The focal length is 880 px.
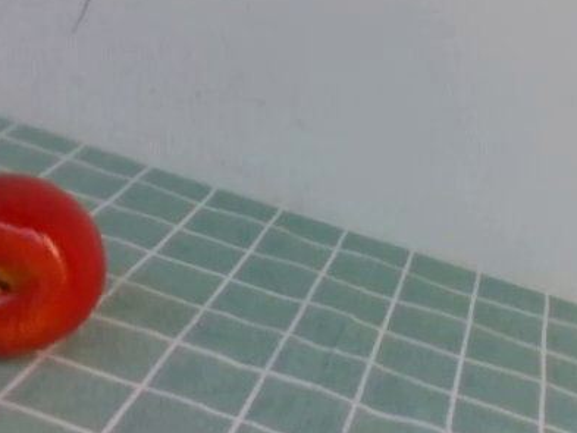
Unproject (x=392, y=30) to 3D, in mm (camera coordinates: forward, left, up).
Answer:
(514, -60, 107)

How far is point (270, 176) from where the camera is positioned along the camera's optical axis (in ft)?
1.88

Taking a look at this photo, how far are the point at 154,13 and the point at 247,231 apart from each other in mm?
142

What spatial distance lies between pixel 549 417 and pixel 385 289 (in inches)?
4.80

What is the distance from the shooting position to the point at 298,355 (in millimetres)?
440

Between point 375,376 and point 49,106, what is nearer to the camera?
point 375,376

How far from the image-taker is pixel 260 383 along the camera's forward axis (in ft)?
1.36

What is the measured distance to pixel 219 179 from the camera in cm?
58.4

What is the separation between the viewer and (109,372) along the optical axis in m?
0.40

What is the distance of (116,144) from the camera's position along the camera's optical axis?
23.30 inches

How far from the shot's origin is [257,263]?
1.670 feet

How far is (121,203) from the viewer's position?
1.756 ft

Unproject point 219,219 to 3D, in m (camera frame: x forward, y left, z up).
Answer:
(0.545, 0.042, -0.002)

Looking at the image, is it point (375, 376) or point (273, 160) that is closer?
point (375, 376)

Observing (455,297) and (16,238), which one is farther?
(455,297)

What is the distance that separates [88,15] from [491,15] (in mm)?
243

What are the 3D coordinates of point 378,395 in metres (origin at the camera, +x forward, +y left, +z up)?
(0.426, -0.043, -0.087)

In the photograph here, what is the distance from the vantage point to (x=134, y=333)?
1.401 ft

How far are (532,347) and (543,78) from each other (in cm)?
15.3

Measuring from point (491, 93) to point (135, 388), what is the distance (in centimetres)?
26.6

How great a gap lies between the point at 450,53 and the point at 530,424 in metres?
0.21
